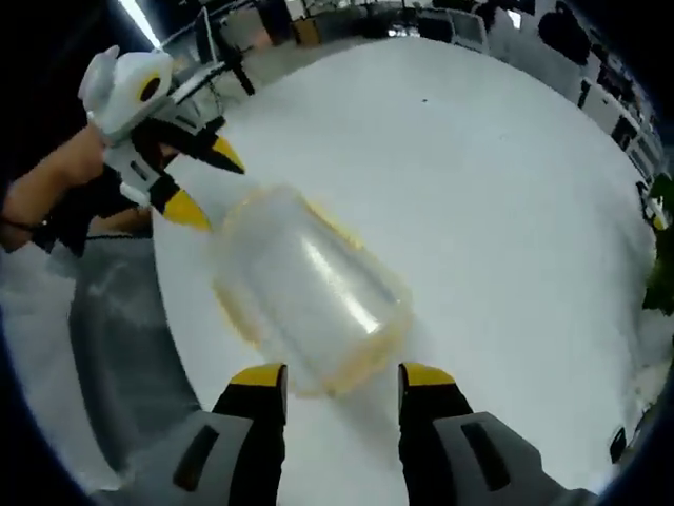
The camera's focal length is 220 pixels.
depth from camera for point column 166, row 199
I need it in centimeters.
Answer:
14.1 centimeters
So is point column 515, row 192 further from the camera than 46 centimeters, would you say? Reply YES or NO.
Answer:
NO
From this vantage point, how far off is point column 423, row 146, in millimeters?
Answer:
273 millimeters
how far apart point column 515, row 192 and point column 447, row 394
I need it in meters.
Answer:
0.275 meters
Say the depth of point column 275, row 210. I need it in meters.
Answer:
0.286 meters
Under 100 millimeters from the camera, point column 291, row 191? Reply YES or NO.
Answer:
NO
